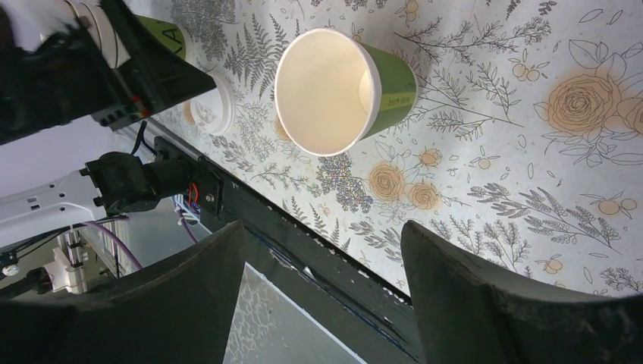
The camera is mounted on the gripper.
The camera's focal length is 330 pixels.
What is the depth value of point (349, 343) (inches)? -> 17.0 in.
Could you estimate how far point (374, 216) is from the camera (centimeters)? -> 36.3 cm.
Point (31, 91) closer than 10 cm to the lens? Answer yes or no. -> No.
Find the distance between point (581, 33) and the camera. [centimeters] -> 22.2 cm.
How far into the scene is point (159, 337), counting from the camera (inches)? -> 2.8 in.
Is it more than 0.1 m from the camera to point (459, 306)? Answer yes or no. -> No.
